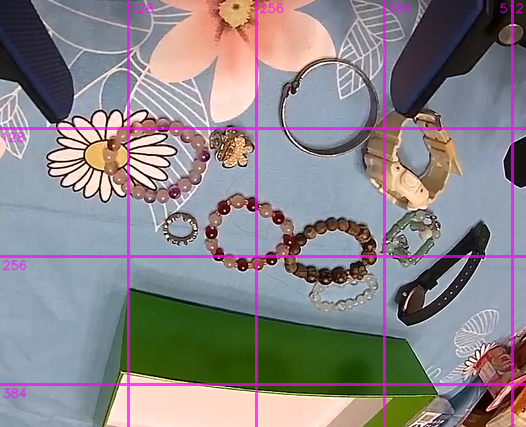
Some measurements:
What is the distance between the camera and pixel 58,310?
It's roughly 25.2 centimetres from the lens.
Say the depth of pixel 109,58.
Roughly 17.9 centimetres from the viewpoint.
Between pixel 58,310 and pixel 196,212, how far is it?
Close to 13.6 centimetres.
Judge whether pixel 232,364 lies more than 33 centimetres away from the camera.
no
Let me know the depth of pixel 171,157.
I'd say 21.6 centimetres.
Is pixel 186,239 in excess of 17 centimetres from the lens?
yes
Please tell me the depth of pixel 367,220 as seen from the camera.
Estimated at 26.7 centimetres.
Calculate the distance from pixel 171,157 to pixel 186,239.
I'd say 5.6 centimetres.
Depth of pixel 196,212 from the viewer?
Somewhere near 23.7 centimetres.
